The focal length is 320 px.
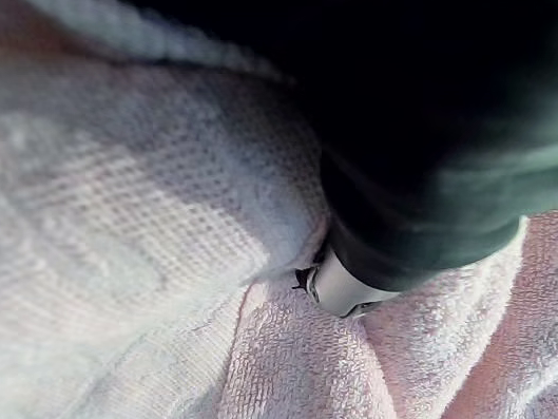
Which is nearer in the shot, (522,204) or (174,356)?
(522,204)

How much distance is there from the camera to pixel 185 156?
0.221 ft

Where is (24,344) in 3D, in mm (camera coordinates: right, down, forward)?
(-53, 29, 68)

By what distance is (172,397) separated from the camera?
10.0 centimetres

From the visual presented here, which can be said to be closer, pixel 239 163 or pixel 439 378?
pixel 239 163

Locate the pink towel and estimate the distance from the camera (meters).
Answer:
(110, 237), 0.066 meters

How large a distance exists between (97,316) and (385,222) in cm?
6.6

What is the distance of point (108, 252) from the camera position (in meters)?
0.067

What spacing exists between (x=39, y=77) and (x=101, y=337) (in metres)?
0.057

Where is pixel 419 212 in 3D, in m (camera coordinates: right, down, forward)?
(0.027, 0.001, 0.059)

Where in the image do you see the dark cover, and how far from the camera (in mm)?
(425, 163), 54 mm

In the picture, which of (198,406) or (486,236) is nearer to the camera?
(486,236)

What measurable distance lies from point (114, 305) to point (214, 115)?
0.047 m

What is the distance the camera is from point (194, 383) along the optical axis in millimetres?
100

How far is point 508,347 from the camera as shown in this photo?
0.098 m

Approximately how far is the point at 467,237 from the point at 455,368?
0.178 feet

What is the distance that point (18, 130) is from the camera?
6.1 centimetres

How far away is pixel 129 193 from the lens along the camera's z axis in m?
0.065

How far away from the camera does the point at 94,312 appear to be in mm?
71
